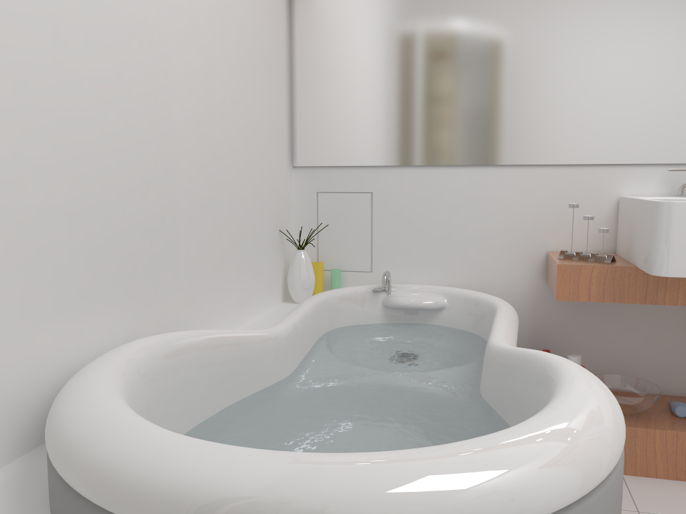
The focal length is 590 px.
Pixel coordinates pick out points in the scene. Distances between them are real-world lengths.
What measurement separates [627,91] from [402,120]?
0.83 metres

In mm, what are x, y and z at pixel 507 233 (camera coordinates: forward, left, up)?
(2334, -646, 93)

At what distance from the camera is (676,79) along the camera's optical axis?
6.95 ft

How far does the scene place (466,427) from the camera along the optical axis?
132 centimetres

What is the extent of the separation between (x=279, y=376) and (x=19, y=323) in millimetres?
730

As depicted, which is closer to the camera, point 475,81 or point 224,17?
point 224,17

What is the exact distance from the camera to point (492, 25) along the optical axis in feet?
7.36

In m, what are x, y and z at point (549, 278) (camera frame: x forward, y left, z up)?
(2.22, -0.77, -0.08)

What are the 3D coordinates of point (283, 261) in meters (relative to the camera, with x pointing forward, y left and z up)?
(2.43, 0.24, -0.02)

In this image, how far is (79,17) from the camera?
1.19 metres

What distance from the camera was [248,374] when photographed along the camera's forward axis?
154cm

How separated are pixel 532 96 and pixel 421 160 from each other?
479 mm

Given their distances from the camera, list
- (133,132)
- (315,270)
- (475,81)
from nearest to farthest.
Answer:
(133,132) → (475,81) → (315,270)

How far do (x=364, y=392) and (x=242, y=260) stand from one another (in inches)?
27.7

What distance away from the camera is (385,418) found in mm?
1374

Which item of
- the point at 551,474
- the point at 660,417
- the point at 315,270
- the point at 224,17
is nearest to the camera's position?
the point at 551,474

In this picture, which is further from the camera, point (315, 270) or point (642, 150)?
point (315, 270)

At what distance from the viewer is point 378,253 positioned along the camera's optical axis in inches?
97.2

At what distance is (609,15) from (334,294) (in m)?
1.42

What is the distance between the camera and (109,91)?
4.25ft

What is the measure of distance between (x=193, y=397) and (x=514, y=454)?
2.74ft

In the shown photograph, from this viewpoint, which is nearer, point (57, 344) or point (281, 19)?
point (57, 344)

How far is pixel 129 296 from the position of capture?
1.39 meters
